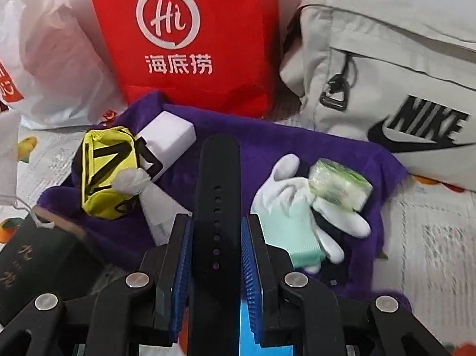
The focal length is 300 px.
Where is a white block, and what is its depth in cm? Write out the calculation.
Location: (169, 134)
Opposite edges: (144, 126), (178, 157)
Apparent span = sqrt((178 - 144)**2 + (157 - 126)**2) = 46 px
Physical span ~ 5.6 cm
Depth = focal length * physical span / apparent span = 300 * 5.6 / 46 = 36.5 cm
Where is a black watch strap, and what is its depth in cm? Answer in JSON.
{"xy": [216, 229], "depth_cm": 12.3}
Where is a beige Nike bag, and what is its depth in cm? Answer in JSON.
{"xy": [419, 93], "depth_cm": 25.5}
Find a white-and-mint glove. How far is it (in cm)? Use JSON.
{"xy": [288, 205], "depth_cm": 26.5}
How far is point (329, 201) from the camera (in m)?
0.25
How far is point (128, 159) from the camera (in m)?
0.32
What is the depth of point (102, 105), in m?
0.45
